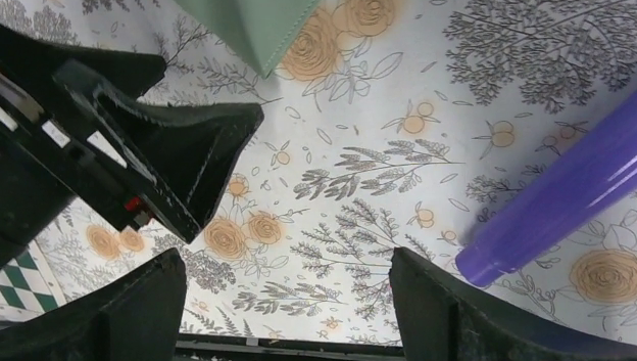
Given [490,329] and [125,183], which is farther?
[125,183]

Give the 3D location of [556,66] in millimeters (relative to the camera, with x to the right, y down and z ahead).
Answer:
(114, -54, 221)

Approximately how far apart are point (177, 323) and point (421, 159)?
17.7cm

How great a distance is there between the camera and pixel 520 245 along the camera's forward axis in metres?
0.236

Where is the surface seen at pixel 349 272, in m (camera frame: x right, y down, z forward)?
(0.022, 0.068, 0.324)

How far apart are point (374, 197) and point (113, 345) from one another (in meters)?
0.218

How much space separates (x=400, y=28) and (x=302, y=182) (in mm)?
117

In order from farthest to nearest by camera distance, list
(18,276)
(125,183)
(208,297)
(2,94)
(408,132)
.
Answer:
(18,276), (208,297), (408,132), (125,183), (2,94)

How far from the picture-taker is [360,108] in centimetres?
26.5

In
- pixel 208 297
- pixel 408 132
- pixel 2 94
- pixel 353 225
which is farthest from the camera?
pixel 208 297

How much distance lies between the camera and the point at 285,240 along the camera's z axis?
1.087ft

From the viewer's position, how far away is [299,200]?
0.310 metres

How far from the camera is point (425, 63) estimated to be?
0.241 m

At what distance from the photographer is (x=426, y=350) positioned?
0.369ft

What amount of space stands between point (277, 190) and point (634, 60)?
0.688 ft

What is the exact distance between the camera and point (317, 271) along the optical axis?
33.4 cm

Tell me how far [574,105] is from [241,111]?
0.167 m

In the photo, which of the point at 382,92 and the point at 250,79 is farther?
the point at 250,79

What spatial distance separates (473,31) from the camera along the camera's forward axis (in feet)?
0.743

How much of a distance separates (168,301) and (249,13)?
0.591 ft

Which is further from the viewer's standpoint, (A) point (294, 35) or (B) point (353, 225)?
(B) point (353, 225)

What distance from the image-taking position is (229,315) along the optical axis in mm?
396

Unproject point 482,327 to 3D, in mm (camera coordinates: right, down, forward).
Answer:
(30, 27, 81)
